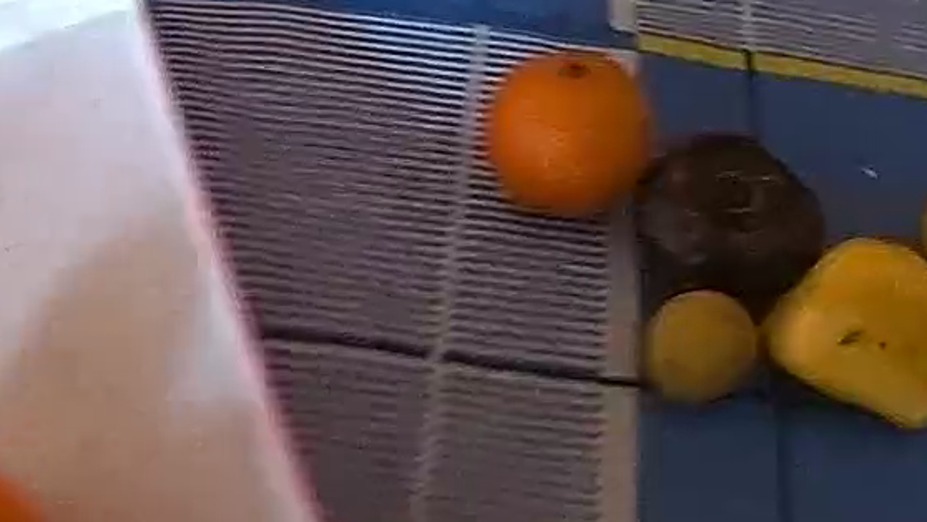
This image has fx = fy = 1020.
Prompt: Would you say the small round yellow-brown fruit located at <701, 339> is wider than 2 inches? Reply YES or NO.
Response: NO

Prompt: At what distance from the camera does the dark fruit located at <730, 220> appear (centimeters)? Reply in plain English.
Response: In camera coordinates, the dark fruit located at <730, 220> has a depth of 22.6 centimeters.

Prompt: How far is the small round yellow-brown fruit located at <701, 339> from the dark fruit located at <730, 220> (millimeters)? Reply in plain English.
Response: From the small round yellow-brown fruit located at <701, 339> to the dark fruit located at <730, 220> it is 30 millimeters.

